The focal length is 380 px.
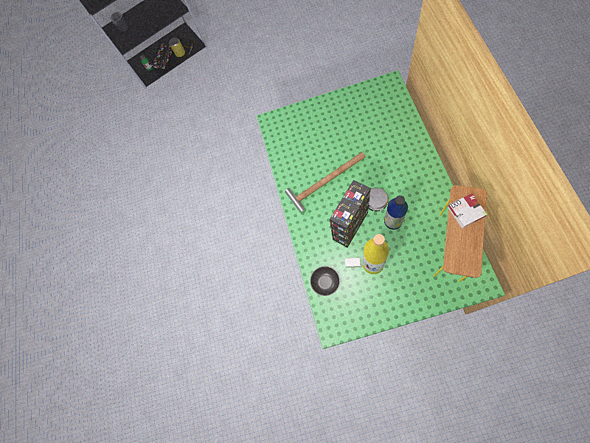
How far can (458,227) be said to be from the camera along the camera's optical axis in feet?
3.755

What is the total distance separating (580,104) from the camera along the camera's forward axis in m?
2.156

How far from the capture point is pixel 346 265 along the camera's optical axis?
1328 millimetres

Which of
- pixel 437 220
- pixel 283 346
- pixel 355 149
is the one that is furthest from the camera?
pixel 283 346

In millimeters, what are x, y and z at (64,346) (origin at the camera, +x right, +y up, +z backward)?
(-1278, -693, -2102)

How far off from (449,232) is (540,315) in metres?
1.072

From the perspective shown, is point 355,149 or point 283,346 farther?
point 283,346

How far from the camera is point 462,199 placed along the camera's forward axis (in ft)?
3.760

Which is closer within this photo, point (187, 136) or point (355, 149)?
point (355, 149)

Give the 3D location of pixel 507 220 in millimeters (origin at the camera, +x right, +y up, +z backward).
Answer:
(673, 4, -1200)

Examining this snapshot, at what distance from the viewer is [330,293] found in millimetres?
1304

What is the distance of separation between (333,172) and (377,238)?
463 mm

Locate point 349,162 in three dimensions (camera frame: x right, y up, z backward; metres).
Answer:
(0.211, 0.228, -1.455)

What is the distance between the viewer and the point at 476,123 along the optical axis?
3.961 ft

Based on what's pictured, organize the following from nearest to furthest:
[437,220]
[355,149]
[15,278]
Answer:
[437,220] → [355,149] → [15,278]

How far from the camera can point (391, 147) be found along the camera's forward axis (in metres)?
1.480

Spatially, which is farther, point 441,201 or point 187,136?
point 187,136

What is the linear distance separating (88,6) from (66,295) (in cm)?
163.9

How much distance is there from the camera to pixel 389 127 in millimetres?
1510

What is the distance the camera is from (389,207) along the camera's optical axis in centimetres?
124.5

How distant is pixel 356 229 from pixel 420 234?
0.228 m

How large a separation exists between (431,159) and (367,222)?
0.350 metres

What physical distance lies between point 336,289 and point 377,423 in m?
0.884
